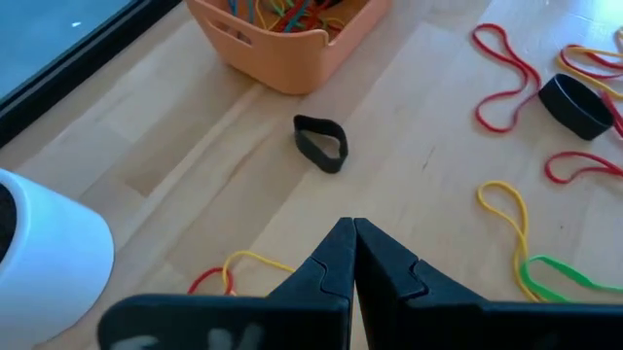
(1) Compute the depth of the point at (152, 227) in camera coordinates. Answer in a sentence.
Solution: Measured from the camera, the point at (152, 227) is 23.2 cm away.
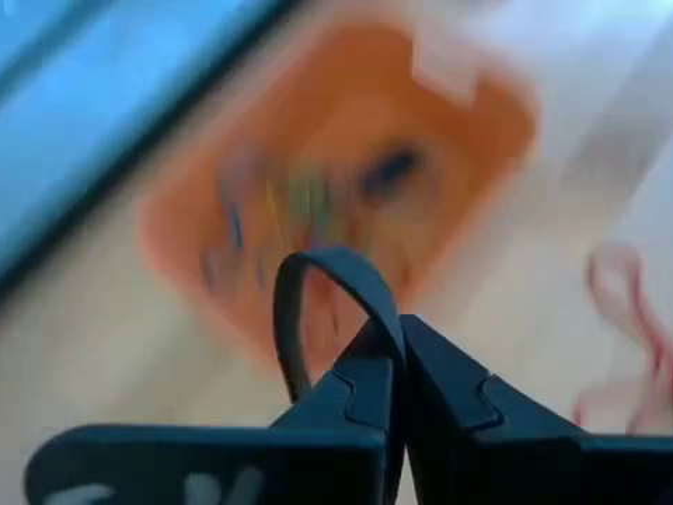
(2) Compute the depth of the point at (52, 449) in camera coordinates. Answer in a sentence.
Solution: Measured from the camera, the point at (52, 449) is 3.6 cm away.
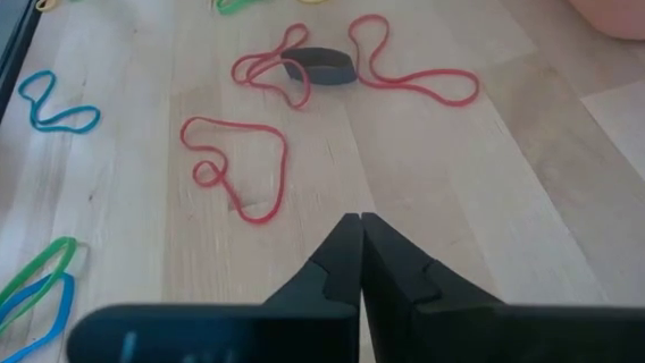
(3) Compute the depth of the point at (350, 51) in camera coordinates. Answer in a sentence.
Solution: Measured from the camera, the point at (350, 51) is 29.7 cm away.
